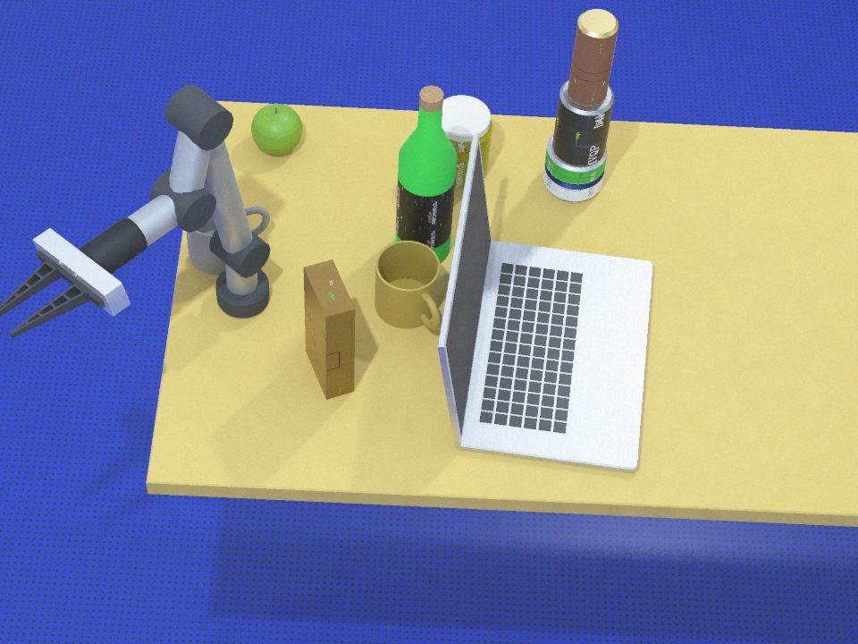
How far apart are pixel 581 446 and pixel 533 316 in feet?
0.696

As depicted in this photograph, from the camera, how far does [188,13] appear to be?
3.782m

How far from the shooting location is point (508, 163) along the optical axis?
2.558 metres

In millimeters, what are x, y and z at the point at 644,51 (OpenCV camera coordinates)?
(458, -573, 3771)

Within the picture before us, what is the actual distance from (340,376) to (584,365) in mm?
324

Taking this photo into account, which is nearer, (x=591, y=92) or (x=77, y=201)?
(x=591, y=92)

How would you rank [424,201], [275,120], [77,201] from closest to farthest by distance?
[424,201] < [275,120] < [77,201]

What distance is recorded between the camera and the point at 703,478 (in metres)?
2.251

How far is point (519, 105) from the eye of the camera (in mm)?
3661

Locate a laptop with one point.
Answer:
[542,345]

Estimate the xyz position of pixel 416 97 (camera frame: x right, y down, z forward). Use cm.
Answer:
(-2.7, -46.1, 366.2)

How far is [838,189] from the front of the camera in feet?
8.379

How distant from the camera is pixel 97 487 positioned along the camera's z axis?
3.076 meters

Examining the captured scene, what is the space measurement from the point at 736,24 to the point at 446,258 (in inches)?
63.75

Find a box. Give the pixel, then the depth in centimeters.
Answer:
(329,328), 217.8 centimeters

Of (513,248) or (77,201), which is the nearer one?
(513,248)

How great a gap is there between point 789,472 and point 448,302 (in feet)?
1.653

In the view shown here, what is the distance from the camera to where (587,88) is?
2350 mm

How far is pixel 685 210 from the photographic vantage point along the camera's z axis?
251.8 centimetres
